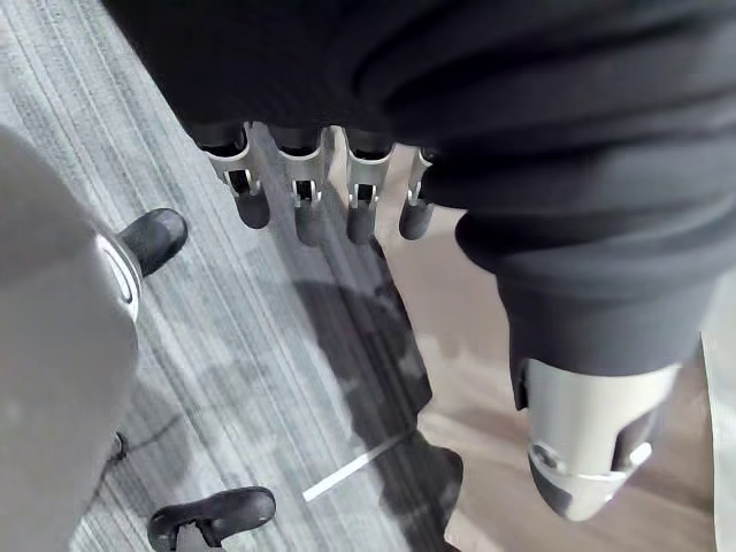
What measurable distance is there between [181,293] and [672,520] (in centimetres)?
63.9

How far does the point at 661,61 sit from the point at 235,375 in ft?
2.08

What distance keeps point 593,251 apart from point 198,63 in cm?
8.7

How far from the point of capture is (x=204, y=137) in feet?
0.36

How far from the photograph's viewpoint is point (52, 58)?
0.50 meters

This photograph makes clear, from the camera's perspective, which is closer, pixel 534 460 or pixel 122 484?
pixel 534 460

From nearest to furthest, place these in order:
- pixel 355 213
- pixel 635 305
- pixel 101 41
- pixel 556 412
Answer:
1. pixel 635 305
2. pixel 556 412
3. pixel 355 213
4. pixel 101 41

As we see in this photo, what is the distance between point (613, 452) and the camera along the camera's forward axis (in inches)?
3.46

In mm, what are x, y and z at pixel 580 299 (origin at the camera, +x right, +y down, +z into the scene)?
(39, 2, 67)

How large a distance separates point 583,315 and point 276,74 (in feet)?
0.26

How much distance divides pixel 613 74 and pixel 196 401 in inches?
25.68

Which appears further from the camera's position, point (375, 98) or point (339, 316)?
point (339, 316)

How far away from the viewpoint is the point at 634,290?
2.42 inches

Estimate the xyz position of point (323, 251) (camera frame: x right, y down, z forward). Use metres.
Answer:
(-0.096, -0.065, 0.630)

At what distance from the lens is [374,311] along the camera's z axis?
661mm

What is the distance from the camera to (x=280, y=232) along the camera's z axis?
1.988 ft

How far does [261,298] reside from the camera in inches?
23.54

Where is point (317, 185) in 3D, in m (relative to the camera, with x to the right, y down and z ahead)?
(-0.026, -0.046, 0.156)

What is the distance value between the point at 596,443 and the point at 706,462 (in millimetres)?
226

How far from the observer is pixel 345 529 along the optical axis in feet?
2.14

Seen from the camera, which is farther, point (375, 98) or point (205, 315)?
point (205, 315)

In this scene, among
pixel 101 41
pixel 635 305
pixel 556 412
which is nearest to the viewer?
pixel 635 305

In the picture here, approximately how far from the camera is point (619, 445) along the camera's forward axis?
0.09 m
